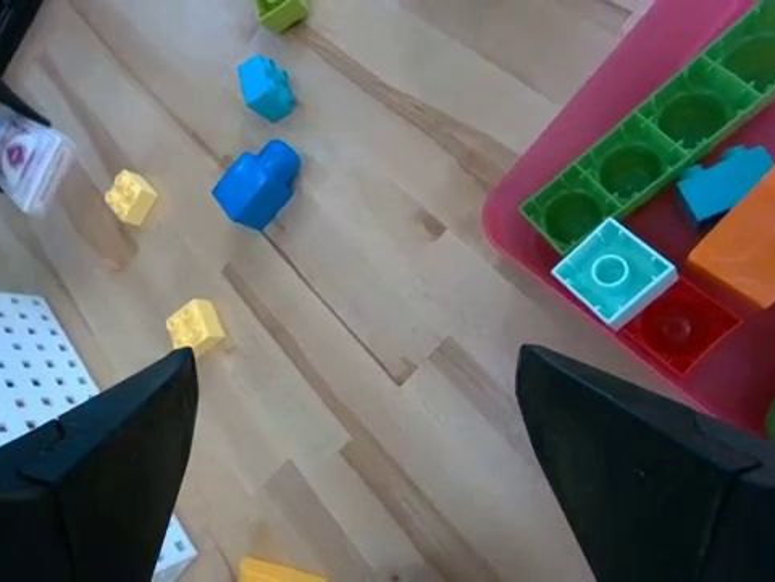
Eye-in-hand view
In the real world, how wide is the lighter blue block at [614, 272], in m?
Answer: About 0.034 meters
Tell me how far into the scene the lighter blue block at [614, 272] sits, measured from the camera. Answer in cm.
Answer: About 20.8 centimeters
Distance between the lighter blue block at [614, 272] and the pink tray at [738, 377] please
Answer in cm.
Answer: About 8.4 centimeters
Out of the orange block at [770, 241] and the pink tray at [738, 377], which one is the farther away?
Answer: The pink tray
